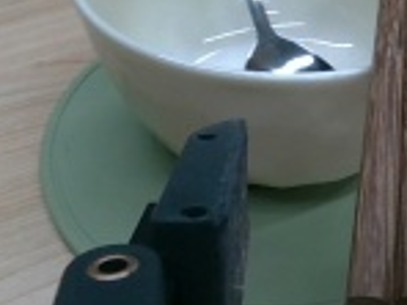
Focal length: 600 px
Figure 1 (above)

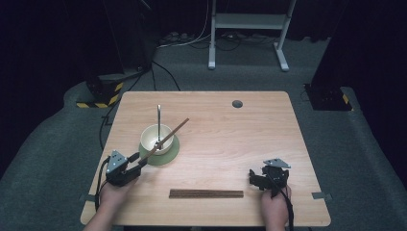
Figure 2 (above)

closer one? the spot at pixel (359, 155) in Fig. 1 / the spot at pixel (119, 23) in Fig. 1 the spot at pixel (359, 155) in Fig. 1
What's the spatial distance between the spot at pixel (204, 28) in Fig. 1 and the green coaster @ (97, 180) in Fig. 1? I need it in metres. 0.071 m
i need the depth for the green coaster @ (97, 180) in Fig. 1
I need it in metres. 0.201 m
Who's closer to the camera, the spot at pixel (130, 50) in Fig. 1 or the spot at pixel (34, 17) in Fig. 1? the spot at pixel (130, 50) in Fig. 1
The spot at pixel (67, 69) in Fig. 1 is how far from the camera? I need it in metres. 0.251 m
